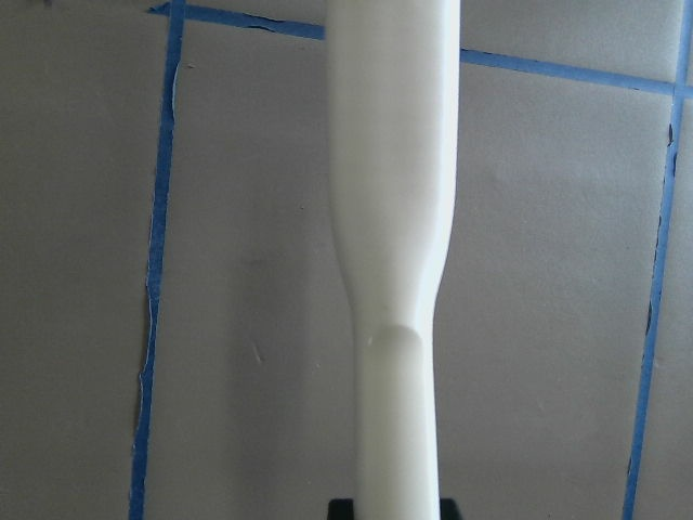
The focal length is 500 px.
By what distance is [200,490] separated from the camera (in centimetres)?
37.2

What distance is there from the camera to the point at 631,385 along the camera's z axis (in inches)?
16.82

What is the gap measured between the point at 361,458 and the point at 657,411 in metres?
0.418

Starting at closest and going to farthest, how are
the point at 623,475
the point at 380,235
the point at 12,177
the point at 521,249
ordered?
the point at 380,235, the point at 12,177, the point at 521,249, the point at 623,475

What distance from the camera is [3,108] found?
1.096 feet

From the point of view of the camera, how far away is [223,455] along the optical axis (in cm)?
37.4

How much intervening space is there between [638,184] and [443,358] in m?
0.218

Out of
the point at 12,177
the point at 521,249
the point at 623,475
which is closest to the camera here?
the point at 12,177

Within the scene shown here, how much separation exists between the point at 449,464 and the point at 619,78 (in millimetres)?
342

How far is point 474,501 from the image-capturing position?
409 millimetres

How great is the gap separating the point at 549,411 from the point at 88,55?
1.448ft

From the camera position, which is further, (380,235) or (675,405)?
(675,405)

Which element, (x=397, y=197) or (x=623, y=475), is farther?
(x=623, y=475)

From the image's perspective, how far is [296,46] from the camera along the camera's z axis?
1.191 feet

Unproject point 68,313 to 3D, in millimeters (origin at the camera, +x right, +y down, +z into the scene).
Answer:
(-195, 39, 349)

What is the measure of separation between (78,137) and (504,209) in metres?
0.317

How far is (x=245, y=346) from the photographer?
1.218 feet

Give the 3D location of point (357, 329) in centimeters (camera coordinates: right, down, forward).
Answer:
(0.3, 1.9, 13.0)

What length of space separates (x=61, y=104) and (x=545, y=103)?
1.171ft

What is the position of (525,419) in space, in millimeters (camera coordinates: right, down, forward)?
(147, 133, 413)

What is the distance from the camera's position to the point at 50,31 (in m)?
0.336

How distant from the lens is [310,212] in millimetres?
373

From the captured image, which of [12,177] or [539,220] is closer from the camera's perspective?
[12,177]
